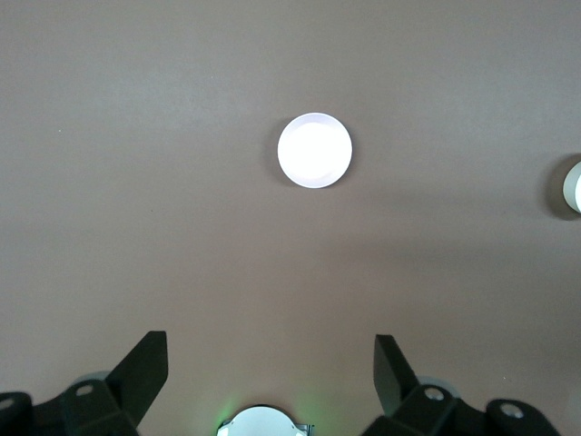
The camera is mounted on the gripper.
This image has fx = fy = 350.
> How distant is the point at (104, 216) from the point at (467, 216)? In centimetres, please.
65.6
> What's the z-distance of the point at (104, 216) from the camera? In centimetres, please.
63.7
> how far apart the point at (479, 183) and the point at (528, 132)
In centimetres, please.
11.5
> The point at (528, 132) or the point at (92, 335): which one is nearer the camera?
point at (528, 132)
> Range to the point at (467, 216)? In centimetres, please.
62.7
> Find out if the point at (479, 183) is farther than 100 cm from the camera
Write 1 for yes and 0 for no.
0
